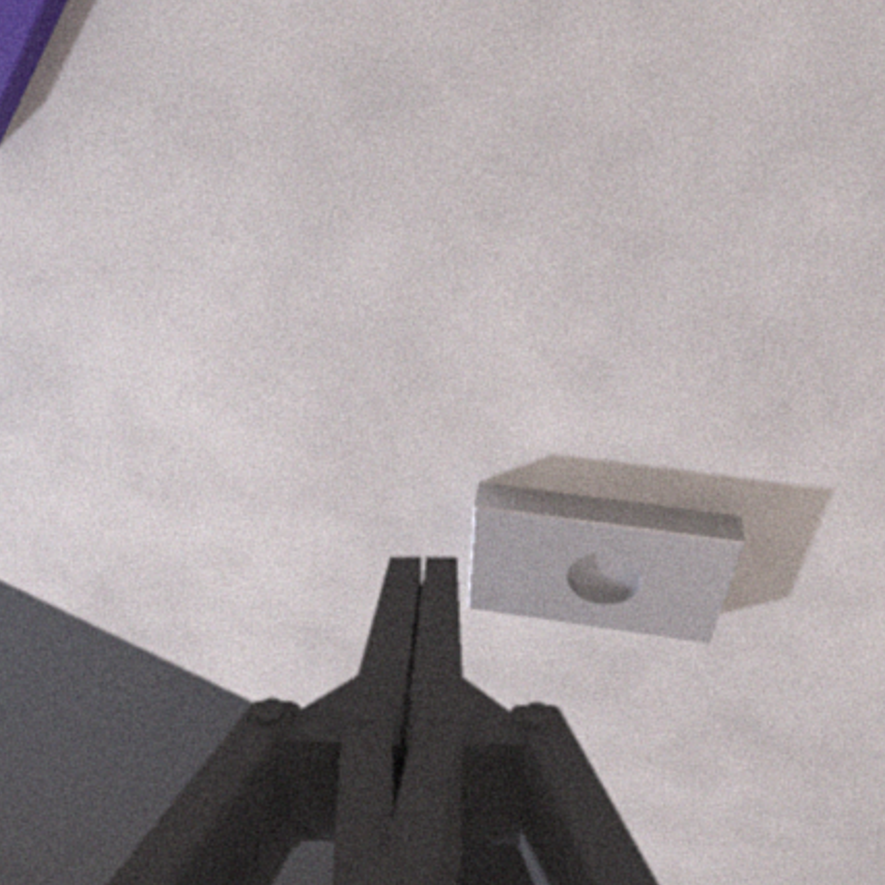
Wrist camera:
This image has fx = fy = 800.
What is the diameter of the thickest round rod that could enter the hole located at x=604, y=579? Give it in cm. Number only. 2.1
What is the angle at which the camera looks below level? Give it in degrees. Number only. 51
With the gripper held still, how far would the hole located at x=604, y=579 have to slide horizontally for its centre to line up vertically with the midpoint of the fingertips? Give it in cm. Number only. 5.5
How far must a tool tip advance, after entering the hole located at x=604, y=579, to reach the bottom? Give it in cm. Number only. 0.4
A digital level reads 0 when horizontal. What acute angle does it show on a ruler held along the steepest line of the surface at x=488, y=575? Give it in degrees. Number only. 0
